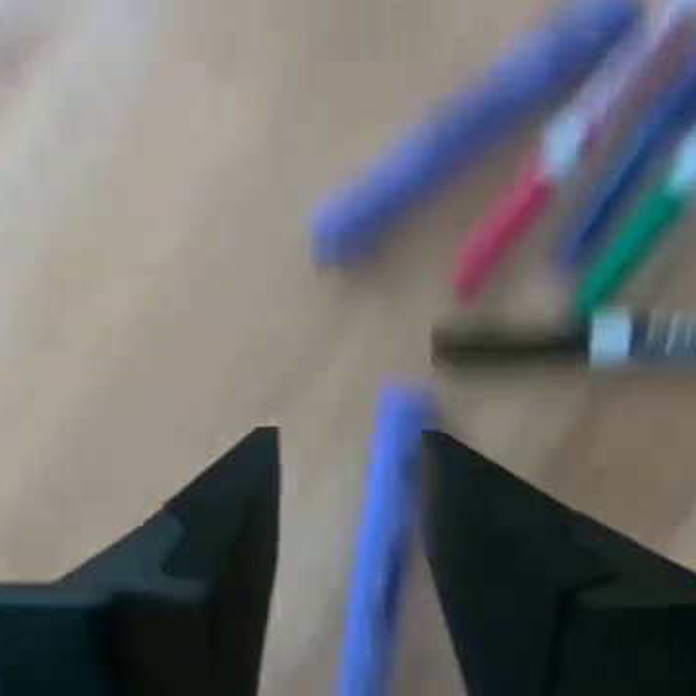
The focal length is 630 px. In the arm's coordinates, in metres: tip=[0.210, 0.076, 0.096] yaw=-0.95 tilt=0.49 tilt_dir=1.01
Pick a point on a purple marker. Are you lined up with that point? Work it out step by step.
Purple marker: at (406, 405)
Going straight down, the gripper lands at: (393, 442)
Error right in the image ≈ 0.004 m
Error up in the image ≈ 0.013 m
Image right, in the arm's axes = (cos(yaw), sin(yaw)) = (cos(-0.95), sin(-0.95)) = (0.582, -0.813)
Image up, in the arm's axes = (-sin(yaw), cos(yaw)) = (0.813, 0.582)
Move = error right × image right + error up × image up = 0.004 × (0.582, -0.813) + 0.013 × (0.813, 0.582) = (0.013, 0.004) m
Goal = tip + move = (0.210, 0.076) + (0.013, 0.004) = (0.223, 0.080) m
Distance to move = √(0.013² + 0.004²) = 0.014 m
Lined up (within 0.02 m)? 0.014 < 0.02, so yes
